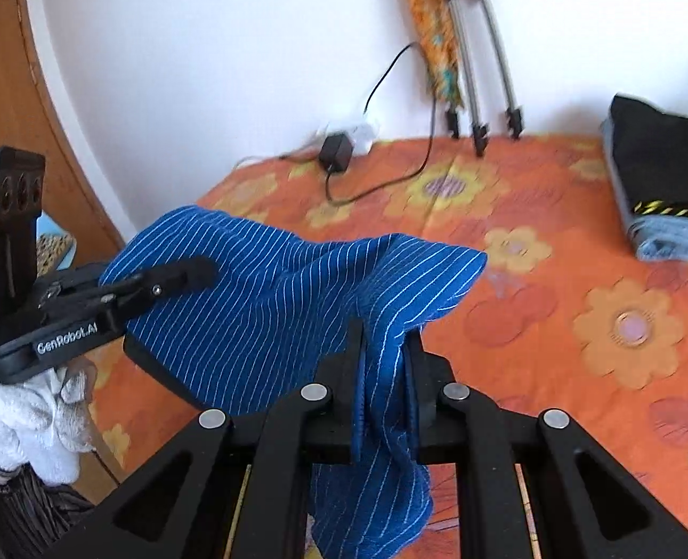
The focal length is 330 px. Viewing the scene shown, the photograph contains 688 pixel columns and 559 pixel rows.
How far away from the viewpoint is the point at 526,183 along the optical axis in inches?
13.70

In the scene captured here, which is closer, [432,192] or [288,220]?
[432,192]

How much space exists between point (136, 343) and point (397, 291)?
0.489 feet

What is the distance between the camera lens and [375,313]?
0.354ft

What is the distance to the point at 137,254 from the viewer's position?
0.166 m

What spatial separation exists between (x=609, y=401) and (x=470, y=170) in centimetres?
34.5

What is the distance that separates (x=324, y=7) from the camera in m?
0.425

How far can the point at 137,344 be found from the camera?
0.158 m

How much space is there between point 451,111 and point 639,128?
0.301 metres

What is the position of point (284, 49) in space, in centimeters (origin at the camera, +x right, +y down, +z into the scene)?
(-13.0, -44.4, 52.3)

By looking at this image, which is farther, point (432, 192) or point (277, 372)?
point (432, 192)

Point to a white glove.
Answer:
(30,420)

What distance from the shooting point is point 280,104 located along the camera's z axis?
62.7cm

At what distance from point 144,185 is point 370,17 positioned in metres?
1.255

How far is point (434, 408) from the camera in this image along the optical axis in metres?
0.074

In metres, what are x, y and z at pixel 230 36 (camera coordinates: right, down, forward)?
(-0.268, -0.518, 0.541)

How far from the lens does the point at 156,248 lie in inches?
6.56

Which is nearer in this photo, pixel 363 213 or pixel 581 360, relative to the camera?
pixel 581 360
